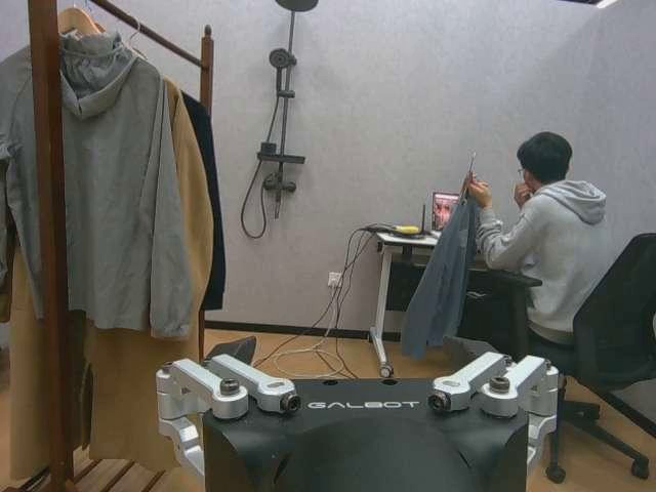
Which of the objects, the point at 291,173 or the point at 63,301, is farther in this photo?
the point at 291,173

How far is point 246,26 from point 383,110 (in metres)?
0.918

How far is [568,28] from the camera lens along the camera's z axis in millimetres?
2369

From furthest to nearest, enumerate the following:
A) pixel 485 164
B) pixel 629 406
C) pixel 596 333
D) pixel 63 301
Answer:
pixel 485 164 > pixel 629 406 > pixel 596 333 > pixel 63 301

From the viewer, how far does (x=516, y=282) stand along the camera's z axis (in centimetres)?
154.9

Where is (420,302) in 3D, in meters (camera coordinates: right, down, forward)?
(0.400, 0.225, 1.779)

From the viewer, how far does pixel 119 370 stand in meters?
1.053

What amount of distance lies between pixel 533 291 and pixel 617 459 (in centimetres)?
81.4

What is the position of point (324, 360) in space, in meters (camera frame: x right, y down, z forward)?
(-0.031, 0.623, 2.318)

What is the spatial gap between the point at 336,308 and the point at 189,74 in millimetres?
1659

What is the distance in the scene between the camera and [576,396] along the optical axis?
6.993 feet

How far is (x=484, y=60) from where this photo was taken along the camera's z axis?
2379 mm

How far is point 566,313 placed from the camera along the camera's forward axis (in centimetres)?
152.5

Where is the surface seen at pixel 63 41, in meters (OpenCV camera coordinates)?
(-0.620, -0.489, 0.929)

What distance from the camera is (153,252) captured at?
0.932m

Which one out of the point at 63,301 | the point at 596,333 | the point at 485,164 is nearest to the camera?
the point at 63,301

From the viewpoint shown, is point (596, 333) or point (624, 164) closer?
point (596, 333)

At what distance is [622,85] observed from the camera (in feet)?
7.058

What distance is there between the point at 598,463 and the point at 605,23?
2348mm

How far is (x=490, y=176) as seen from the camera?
2.492 meters

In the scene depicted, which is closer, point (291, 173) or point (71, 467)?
point (71, 467)

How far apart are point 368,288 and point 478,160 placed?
1032 mm

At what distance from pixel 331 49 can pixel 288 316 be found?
5.348ft
